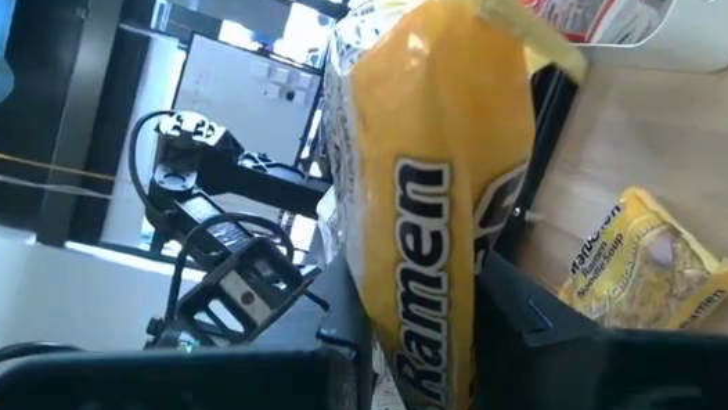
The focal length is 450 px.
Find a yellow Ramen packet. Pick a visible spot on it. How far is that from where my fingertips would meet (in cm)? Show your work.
Where the fingertips would meet: at (411, 256), depth ≈ 10.9 cm
Yellow Ramen packet: at (649, 281), depth ≈ 31.8 cm
Forward = object depth - fingertip depth = 31.8 - 10.9 = 20.9 cm
Right of the fingertips ≈ 19.1 cm
Down from the fingertips ≈ 5.4 cm
Total distance = √(forward² + right² + down²) = √(20.9² + 19.1² + 5.4²) = 28.8 cm
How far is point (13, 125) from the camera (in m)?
2.77
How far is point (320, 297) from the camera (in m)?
0.07
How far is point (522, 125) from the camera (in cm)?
6.5
